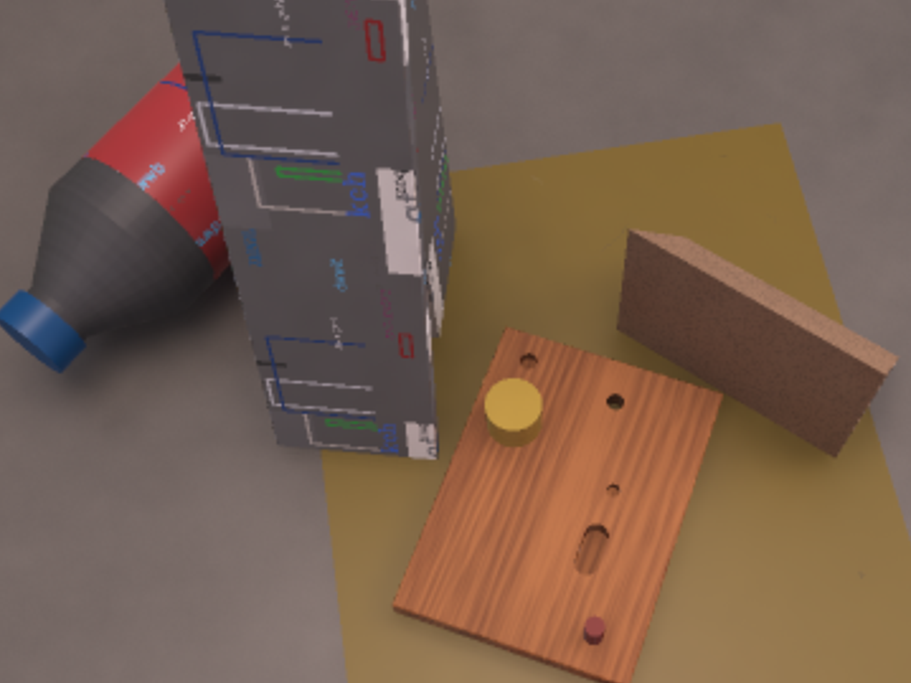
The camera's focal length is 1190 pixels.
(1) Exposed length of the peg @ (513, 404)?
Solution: Around 1.6 centimetres.
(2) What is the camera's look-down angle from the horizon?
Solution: Around 62 deg.
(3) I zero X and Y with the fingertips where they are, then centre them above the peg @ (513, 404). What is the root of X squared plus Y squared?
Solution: Around 16.5 centimetres.
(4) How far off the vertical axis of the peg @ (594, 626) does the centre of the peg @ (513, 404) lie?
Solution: Around 8.5 centimetres.
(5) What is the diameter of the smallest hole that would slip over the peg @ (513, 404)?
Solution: Around 2.1 centimetres.
